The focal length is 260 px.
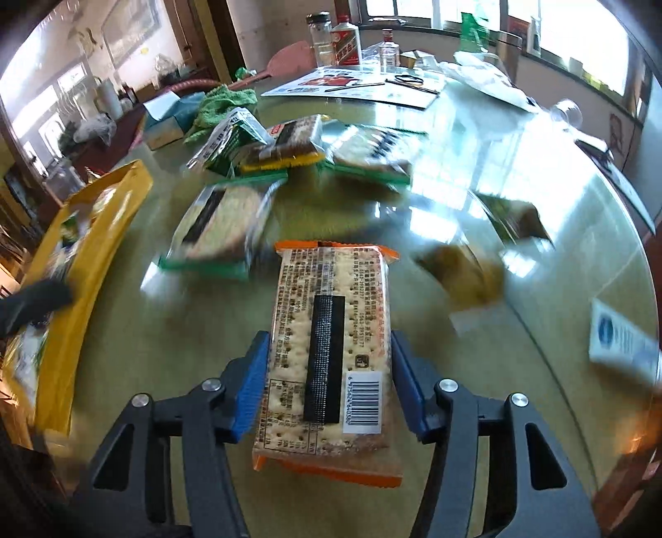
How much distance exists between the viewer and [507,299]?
0.497ft

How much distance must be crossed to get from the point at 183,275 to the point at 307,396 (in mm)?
158

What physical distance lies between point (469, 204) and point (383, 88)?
293 mm

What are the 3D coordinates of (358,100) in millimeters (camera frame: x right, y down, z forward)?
(45, -258, 316)

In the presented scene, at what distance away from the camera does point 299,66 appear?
52.2 centimetres

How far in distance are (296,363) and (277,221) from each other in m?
0.132

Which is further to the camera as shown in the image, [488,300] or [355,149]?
[355,149]

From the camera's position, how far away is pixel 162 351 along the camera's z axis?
0.159 m

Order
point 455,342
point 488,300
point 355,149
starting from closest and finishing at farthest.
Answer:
1. point 488,300
2. point 455,342
3. point 355,149

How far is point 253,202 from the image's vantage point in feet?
0.564

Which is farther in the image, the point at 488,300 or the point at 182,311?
the point at 182,311

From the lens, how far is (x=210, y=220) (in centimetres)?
16.9

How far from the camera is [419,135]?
0.213 metres

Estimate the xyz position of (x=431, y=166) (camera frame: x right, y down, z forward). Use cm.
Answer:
(10.2, -10.6, 22.3)

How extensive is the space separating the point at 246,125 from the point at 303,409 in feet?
0.750

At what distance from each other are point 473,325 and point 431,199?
0.113 metres

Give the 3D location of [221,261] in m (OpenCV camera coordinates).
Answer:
(-0.067, -0.007, 0.149)

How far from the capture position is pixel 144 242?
0.219 m

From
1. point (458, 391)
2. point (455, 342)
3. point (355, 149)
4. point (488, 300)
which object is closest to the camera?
point (458, 391)

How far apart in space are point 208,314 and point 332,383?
0.388 feet

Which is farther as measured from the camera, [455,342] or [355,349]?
[455,342]

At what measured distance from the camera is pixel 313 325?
0.373ft

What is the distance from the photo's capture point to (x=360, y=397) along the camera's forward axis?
94mm
